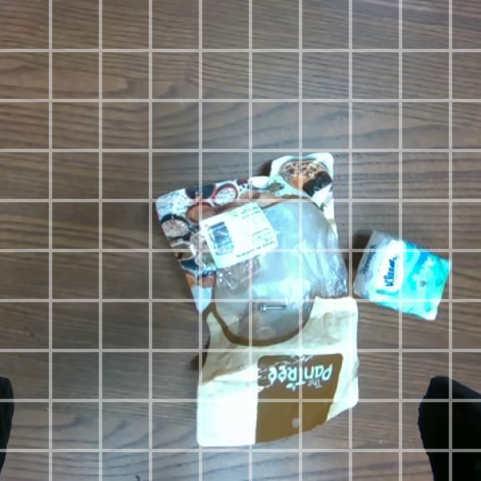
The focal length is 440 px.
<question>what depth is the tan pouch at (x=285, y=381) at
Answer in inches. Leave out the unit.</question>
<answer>12.8</answer>
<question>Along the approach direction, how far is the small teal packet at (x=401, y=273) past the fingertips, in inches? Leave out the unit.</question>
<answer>8.6</answer>
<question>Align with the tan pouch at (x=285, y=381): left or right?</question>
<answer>right</answer>
